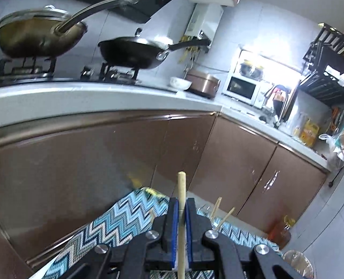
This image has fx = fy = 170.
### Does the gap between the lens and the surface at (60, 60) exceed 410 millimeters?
Yes

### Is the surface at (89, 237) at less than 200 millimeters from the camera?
No

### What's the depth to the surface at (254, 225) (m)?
1.019 meters

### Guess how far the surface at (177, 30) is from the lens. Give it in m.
1.174 meters

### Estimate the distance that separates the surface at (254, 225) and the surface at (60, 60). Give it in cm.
162.7 centimeters

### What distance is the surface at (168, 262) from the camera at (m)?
0.059 meters

